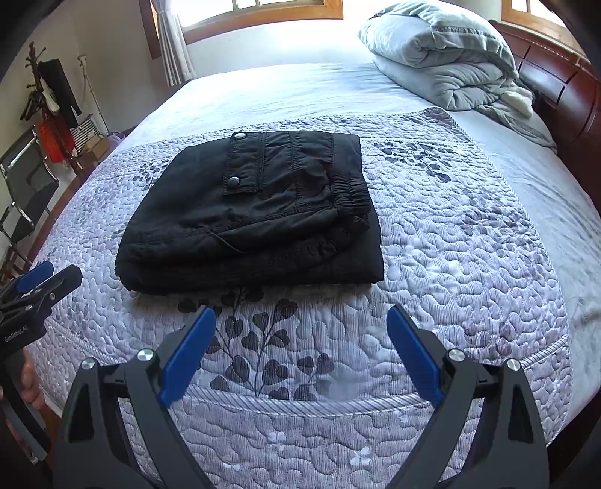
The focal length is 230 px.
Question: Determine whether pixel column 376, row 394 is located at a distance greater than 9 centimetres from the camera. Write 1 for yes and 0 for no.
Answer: 1

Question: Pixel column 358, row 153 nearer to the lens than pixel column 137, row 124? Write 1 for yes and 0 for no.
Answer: 1

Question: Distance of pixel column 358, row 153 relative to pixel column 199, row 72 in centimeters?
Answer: 197.3 centimetres.

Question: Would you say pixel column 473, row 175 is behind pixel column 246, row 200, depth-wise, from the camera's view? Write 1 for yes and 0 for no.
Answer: 1

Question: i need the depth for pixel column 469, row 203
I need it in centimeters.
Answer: 31.0 centimetres.

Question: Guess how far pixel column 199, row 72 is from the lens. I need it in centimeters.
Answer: 137.1 centimetres.

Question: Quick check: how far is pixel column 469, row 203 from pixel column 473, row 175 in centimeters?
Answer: 10.9 centimetres.

